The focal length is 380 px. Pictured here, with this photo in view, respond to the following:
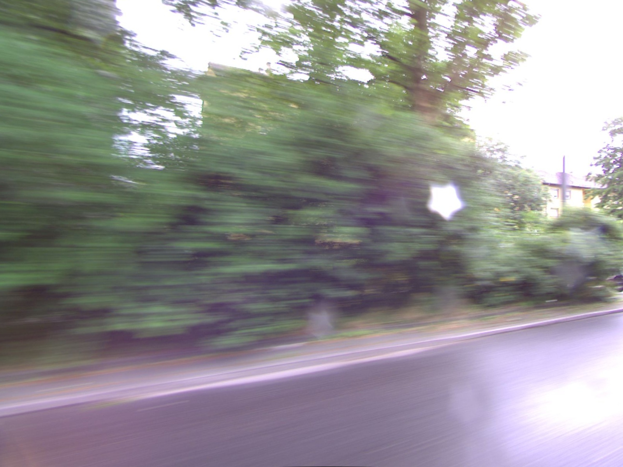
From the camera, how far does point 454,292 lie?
723 cm

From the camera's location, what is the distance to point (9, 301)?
3974 mm

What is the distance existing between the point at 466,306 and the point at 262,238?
4.49 m

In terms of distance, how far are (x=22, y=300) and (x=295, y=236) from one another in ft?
9.44

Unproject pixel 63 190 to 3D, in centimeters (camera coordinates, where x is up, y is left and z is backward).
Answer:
(38, 227, -364)

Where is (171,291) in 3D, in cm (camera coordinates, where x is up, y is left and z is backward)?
(-57, 143, -399)

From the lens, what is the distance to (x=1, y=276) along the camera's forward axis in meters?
3.33

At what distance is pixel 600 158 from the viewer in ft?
111

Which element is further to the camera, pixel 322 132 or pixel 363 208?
pixel 363 208

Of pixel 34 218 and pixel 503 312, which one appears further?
pixel 503 312

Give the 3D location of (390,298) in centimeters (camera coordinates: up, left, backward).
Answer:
(-116, -148, -707)

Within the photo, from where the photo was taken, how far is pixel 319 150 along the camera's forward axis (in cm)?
471

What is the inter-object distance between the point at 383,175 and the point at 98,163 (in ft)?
11.3

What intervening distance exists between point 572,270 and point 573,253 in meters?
2.30

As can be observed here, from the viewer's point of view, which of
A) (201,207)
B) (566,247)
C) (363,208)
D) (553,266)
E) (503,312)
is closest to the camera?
(201,207)

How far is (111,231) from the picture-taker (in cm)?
403

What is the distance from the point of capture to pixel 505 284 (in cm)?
743

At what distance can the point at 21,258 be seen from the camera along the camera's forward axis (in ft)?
12.2

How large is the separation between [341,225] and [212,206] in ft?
5.14

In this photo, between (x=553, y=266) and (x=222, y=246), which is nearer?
(x=222, y=246)

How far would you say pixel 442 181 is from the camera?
6750 millimetres

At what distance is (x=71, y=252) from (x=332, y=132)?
3.01 meters

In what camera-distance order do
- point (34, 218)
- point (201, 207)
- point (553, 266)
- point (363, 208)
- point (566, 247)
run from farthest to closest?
point (553, 266) > point (566, 247) > point (363, 208) > point (201, 207) > point (34, 218)
